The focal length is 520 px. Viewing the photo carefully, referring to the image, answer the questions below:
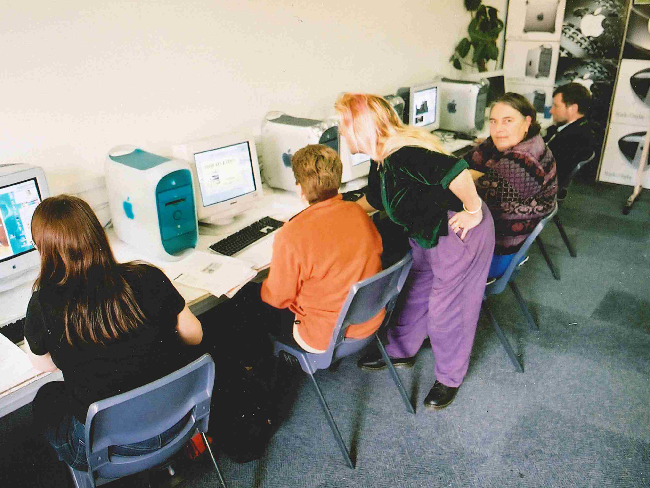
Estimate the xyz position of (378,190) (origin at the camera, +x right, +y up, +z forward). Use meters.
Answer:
(0.24, 0.24, 2.31)

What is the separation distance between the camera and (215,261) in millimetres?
2112

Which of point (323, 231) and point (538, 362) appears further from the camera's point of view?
point (538, 362)

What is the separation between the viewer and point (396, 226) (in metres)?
2.52

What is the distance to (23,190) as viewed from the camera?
6.00 ft

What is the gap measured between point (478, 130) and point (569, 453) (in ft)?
8.90

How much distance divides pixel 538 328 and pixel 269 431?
5.25 feet

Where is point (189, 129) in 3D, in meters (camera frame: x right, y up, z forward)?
(-0.71, 0.60, 2.71)

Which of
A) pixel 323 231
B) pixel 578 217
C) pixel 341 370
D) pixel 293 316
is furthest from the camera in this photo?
pixel 578 217

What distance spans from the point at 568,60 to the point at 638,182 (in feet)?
4.36

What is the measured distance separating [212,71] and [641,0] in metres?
3.71

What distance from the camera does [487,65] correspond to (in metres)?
4.91

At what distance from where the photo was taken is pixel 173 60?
2.53m

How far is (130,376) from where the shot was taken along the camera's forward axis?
4.68ft

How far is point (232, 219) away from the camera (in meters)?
2.58

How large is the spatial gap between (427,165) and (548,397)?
1316mm

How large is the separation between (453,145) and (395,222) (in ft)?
6.50

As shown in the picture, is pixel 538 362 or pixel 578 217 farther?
pixel 578 217

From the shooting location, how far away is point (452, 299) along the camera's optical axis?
7.06 feet

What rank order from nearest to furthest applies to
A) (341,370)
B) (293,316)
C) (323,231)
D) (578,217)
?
(323,231) < (293,316) < (341,370) < (578,217)

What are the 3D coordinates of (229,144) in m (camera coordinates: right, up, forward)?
(-0.45, 0.47, 2.44)

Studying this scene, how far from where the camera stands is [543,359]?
102 inches

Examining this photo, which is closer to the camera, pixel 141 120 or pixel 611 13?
pixel 141 120
